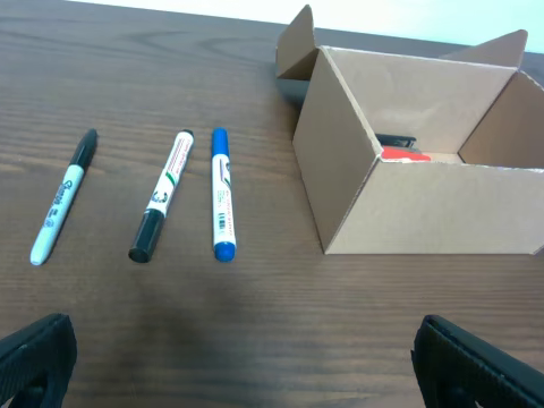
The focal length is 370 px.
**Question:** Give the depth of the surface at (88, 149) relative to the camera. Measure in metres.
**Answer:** about 0.297 metres

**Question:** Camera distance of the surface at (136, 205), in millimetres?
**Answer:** about 280 millimetres

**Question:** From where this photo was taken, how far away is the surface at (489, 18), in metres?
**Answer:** about 0.631 metres

